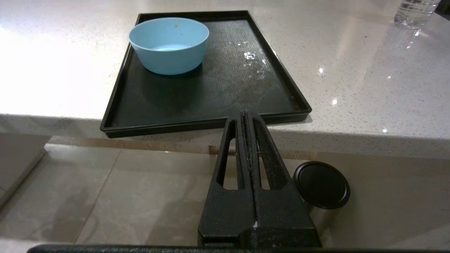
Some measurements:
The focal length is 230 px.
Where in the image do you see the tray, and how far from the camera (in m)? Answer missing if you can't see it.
(211, 95), 0.309 m
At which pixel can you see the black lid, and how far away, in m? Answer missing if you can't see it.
(322, 184), 0.837 m
